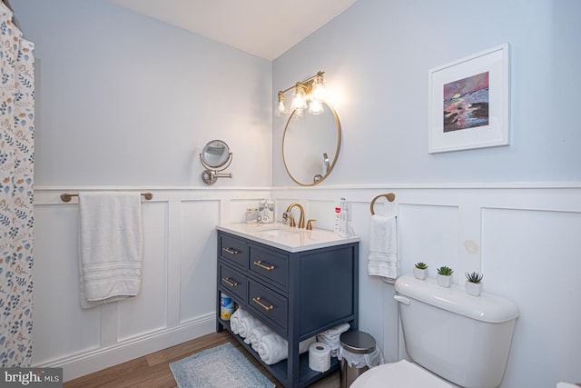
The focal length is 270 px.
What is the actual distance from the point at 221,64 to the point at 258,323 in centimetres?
201

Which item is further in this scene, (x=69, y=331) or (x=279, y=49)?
(x=279, y=49)

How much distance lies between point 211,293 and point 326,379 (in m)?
1.07

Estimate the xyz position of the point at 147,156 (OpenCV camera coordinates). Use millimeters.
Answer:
(-1008, -262, 1871)

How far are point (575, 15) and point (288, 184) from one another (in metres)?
1.79

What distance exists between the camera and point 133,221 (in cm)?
175

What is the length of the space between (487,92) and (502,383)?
1241mm

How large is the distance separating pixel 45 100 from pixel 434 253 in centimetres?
231

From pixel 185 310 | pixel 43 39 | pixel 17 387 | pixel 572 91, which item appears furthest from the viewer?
pixel 185 310

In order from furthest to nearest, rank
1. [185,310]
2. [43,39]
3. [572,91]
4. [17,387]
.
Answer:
[185,310]
[43,39]
[17,387]
[572,91]

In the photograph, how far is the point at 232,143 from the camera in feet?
7.43

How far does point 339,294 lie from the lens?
1.58 meters

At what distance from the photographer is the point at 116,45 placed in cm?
176

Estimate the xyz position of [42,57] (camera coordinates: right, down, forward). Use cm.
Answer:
(-143, -79, 153)

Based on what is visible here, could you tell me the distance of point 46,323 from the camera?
155cm

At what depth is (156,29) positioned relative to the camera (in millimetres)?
1906

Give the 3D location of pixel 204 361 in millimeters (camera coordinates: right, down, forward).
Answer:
(-563, 1097, 1742)

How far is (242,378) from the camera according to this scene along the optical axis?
1.58 m

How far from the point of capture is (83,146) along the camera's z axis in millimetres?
1653

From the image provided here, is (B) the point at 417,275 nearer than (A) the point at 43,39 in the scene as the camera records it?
Yes

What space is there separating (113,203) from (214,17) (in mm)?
1444

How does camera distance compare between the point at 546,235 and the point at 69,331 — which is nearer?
the point at 546,235

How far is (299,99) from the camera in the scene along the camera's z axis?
1962mm
